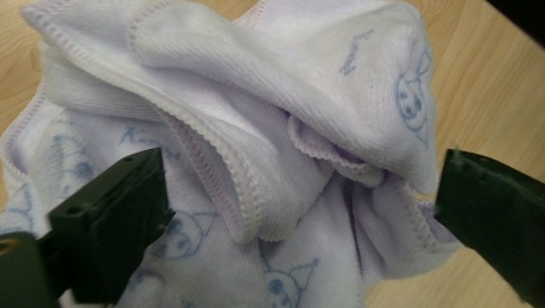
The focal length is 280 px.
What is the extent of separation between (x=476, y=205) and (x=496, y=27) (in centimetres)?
25.0

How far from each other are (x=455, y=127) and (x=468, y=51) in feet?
0.241

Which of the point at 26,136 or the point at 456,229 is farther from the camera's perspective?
the point at 26,136

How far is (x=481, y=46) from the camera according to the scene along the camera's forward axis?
9.09 inches

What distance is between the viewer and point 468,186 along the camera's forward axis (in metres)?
0.076

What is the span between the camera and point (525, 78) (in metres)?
0.230

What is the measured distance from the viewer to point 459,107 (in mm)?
209

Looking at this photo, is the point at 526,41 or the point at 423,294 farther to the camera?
the point at 526,41

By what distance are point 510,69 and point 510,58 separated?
1.2cm

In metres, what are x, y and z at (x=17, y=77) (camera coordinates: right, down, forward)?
(-0.146, -0.044, 0.158)

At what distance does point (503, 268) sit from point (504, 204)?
0.016m

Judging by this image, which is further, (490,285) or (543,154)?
(543,154)

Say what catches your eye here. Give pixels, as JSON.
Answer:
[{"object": "cloth", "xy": [276, 128]}]

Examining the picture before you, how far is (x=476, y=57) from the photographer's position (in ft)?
0.743

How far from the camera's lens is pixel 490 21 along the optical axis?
0.241m

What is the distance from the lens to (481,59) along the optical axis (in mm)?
227

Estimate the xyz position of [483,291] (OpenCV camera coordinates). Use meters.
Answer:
(0.132, 0.086, 0.173)

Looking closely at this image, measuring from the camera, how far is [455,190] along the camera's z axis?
0.080m
